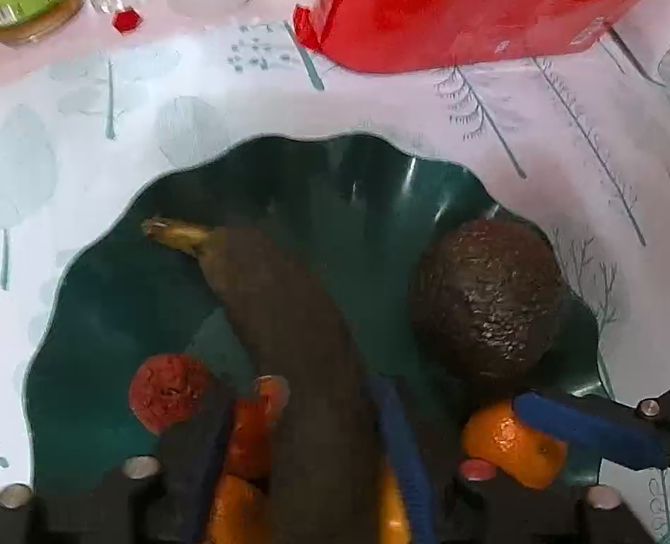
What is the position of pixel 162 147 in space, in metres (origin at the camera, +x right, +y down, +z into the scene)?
(-0.085, -0.062, 0.198)

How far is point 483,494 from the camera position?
0.072 metres

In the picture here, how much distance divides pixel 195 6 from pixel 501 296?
0.245 metres

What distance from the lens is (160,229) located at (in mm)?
157

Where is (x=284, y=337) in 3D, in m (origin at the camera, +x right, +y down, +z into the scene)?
(-0.016, 0.021, 0.137)

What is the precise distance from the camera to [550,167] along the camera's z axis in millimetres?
243

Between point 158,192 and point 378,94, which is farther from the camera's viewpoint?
point 378,94

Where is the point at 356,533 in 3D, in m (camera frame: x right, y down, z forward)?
(0.007, 0.072, 0.104)

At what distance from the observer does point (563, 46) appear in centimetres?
27.9

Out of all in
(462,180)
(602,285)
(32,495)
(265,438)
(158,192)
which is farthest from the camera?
(602,285)

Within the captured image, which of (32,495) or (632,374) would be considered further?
(632,374)

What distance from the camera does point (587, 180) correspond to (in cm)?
24.7

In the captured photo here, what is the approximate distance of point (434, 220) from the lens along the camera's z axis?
191 millimetres

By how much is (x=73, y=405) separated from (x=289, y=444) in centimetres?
8.4

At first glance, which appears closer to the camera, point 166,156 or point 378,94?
point 166,156

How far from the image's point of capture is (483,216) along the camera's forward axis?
19.1 centimetres

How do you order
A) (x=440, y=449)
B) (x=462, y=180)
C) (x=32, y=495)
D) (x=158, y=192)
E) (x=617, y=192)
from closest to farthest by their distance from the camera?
(x=32, y=495), (x=440, y=449), (x=158, y=192), (x=462, y=180), (x=617, y=192)

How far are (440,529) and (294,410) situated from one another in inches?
2.53

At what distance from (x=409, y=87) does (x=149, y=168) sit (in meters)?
0.155

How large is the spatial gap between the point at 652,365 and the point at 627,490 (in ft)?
0.253

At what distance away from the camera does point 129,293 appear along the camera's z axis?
0.154 meters

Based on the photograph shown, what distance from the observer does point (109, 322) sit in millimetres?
148

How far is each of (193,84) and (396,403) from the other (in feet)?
0.651
